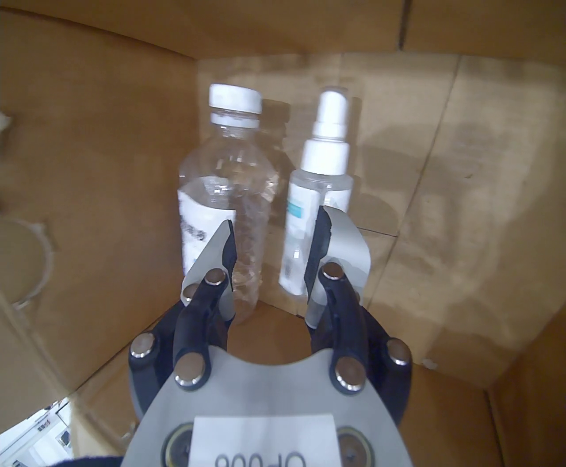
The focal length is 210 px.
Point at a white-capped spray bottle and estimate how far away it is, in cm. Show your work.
Pixel: (321, 182)
Edges: (289, 185), (349, 198)
Apparent size = sqrt((349 - 289)^2 + (198 - 185)^2) = 61 px
True size ≈ 3.6 cm
Distance from the camera = focal length * true size / apparent size = 210 * 3.6 / 61 = 12.4 cm
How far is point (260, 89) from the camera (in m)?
0.146
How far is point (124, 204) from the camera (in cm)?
14.4
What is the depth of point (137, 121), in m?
0.136
